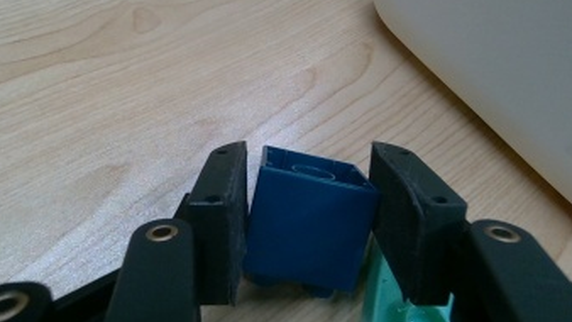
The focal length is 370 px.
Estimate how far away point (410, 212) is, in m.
0.074
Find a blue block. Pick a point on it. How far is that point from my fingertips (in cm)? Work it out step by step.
Where the fingertips would meet: pixel (304, 177), depth ≈ 11.4 cm
Blue block: pixel (313, 207), depth ≈ 8.2 cm
Ahead = object depth - fingertip depth = 8.2 - 11.4 = -3.2 cm
Right of the fingertips ≈ 0.0 cm
Down from the fingertips ≈ 0.5 cm
Straight-line distance = √(ahead² + right² + down²) = √((-3.2)² + 0.0² + 0.5²) = 3.2 cm
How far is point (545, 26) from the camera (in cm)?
10.8
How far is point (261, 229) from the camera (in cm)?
8.3
